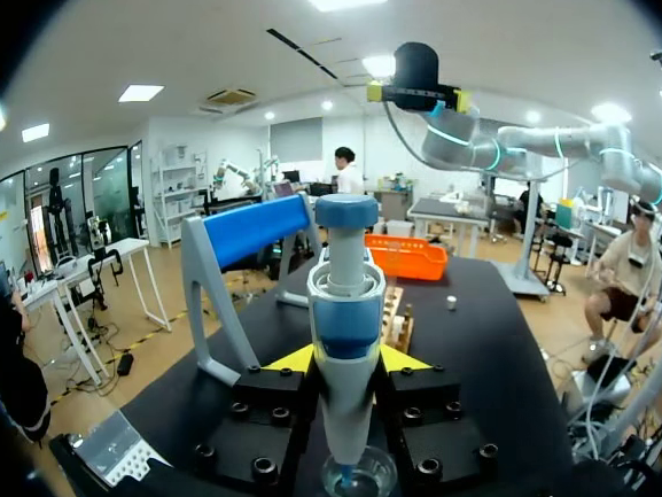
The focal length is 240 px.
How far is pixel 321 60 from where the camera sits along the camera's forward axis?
8.154ft

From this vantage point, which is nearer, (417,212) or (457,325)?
(457,325)

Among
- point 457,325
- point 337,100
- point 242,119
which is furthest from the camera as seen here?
point 242,119

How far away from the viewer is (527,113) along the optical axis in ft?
9.460

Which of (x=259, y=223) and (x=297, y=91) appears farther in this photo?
(x=297, y=91)

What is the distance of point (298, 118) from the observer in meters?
5.581

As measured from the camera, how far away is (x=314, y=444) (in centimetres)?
24.0

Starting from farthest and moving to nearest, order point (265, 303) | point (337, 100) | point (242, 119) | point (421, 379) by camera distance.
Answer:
point (242, 119)
point (337, 100)
point (265, 303)
point (421, 379)

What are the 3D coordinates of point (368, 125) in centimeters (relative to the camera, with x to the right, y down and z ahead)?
(84.9, -287.3, 512.9)

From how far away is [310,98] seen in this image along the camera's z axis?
3.891m

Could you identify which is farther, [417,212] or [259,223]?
[417,212]

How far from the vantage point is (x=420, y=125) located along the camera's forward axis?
15.339ft

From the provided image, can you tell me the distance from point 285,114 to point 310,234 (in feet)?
18.233

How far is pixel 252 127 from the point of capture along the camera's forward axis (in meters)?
5.706

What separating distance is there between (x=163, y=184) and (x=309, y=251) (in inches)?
128.55

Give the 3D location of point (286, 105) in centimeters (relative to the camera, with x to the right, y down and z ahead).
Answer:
(-93.4, -289.2, 425.2)

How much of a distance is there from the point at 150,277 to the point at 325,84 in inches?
147.08

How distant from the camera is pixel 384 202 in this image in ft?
13.180

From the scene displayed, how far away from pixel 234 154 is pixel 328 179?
8.022 ft

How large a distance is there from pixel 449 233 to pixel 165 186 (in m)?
5.317

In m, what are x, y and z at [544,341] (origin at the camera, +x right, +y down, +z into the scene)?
(1.606, 0.700, 1.210)

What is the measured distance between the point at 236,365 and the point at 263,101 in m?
4.838

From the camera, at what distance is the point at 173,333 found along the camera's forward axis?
5.175ft
